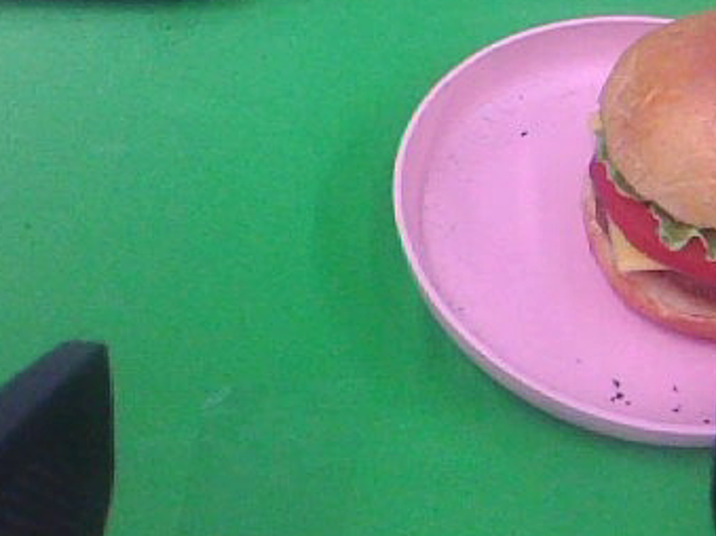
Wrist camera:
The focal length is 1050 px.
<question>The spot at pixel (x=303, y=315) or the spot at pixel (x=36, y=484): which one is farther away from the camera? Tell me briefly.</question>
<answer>Farther: the spot at pixel (x=303, y=315)</answer>
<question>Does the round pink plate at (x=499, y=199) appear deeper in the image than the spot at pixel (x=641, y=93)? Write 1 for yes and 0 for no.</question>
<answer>1</answer>
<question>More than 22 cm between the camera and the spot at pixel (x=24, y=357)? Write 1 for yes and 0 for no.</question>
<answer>1</answer>
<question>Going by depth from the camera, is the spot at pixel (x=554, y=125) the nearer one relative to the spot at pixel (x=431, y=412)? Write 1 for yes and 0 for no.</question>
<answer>0</answer>
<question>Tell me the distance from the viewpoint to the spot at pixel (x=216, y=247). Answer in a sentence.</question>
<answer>I'd estimate 44.5 cm.</answer>
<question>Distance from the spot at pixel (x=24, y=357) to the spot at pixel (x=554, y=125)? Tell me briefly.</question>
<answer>Somewhere around 24.0 cm.</answer>
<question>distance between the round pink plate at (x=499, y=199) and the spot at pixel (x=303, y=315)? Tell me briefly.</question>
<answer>Somewhere around 9.6 cm.</answer>
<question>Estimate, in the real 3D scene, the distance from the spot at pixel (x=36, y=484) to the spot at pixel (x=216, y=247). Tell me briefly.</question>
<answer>~34.9 cm</answer>
